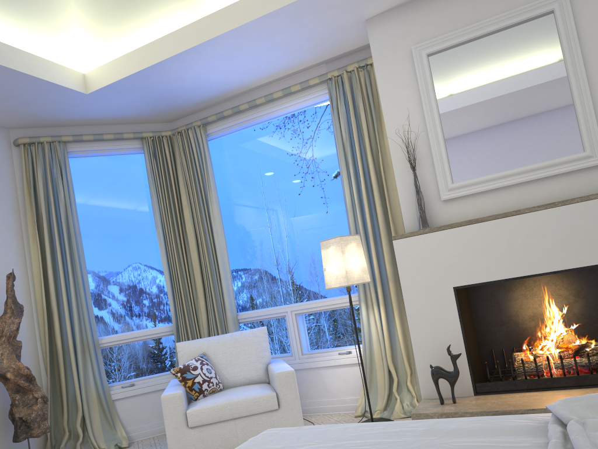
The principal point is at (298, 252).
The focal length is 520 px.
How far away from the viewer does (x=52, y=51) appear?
345 cm

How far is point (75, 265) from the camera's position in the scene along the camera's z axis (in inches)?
154

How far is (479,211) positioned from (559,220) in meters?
0.42

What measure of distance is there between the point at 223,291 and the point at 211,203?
2.34ft

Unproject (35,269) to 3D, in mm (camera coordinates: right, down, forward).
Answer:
(-1953, 125, 3839)

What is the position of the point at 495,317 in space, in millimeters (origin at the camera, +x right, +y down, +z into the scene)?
(1232, 406, 3242)

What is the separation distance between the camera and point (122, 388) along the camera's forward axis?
3985 millimetres

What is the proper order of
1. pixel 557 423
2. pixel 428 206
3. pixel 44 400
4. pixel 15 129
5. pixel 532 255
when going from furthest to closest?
pixel 15 129 → pixel 44 400 → pixel 428 206 → pixel 532 255 → pixel 557 423

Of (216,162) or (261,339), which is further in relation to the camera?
(216,162)

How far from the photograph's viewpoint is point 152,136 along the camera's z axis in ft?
13.9

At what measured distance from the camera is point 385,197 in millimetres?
3478

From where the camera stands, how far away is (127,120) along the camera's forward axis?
4.17 metres

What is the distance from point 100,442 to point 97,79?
2.57 metres

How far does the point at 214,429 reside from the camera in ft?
9.88

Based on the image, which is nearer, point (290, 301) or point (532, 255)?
point (532, 255)

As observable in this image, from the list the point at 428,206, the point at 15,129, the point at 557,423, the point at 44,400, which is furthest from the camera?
the point at 15,129

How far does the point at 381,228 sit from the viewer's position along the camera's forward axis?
3483mm

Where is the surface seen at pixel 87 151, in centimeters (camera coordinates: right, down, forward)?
(-169, -81, 413)

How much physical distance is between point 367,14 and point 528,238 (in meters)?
1.65

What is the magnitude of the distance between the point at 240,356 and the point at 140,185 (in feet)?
5.78

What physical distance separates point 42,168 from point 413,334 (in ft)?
9.79

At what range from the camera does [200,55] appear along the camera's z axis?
3.32 m
